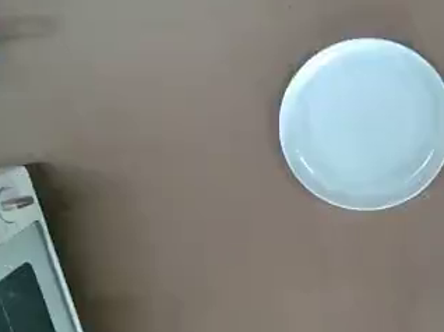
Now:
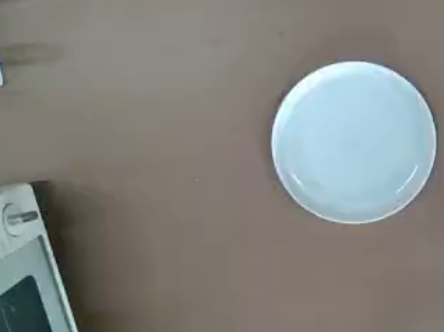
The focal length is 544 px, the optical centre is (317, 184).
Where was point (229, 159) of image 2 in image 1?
[234, 141]
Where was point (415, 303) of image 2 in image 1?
[428, 292]
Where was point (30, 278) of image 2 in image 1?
[26, 265]
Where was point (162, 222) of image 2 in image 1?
[164, 207]
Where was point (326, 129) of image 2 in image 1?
[336, 110]
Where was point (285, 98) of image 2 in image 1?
[293, 78]
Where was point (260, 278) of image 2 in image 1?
[266, 265]
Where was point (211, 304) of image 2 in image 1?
[216, 292]
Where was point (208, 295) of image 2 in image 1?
[213, 282]
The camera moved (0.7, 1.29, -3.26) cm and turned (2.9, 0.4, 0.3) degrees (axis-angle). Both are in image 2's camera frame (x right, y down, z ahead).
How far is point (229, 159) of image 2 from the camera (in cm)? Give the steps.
Match in image 1: (234, 141)
Lens distortion: small
With the camera's turn undone = (234, 141) rotated by (-2.9, -0.4, -0.3) degrees = (230, 169)
Parallax in y = 169 - 159 = 10 px
Pixels from centre = 169 - 184 = -15 px
Depth = (focal length * move down - pixels from centre * move ahead) / parallax = (544 * 1.29 - (-15) * (-3.26)) / 10 = (701.76 - 48.9) / 10 = 652.86 / 10 = 65.3 cm
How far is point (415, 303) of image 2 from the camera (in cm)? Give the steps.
Match in image 1: (428, 292)
Lens distortion: small
With the camera's turn undone = (428, 292) rotated by (-2.9, -0.4, -0.3) degrees = (426, 320)
Parallax in y = 320 - 303 = 17 px
Pixels from centre = 320 - 184 = 136 px
Depth = (focal length * move down - pixels from centre * move ahead) / parallax = (544 * 1.29 - 136 * (-3.26)) / 17 = (701.76 - (-443.36)) / 17 = 1145.12 / 17 = 67.4 cm
